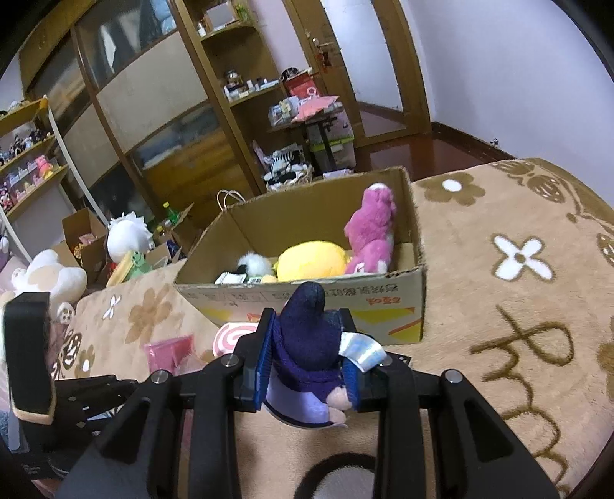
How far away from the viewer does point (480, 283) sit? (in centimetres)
roughly 20.9 cm
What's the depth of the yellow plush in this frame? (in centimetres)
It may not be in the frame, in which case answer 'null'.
roughly 24.3 cm
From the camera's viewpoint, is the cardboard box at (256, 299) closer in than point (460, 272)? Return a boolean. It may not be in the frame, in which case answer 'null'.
true
